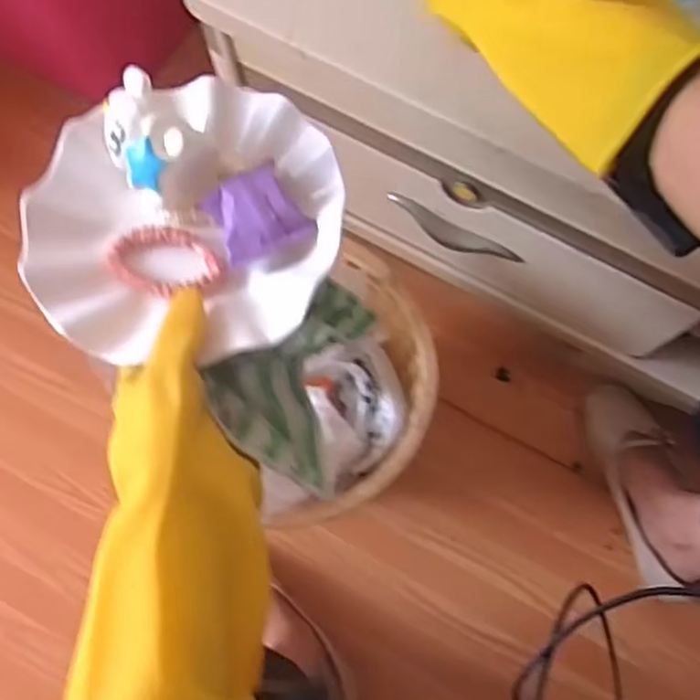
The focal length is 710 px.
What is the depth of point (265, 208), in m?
0.392
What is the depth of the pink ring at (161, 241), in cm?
40.7
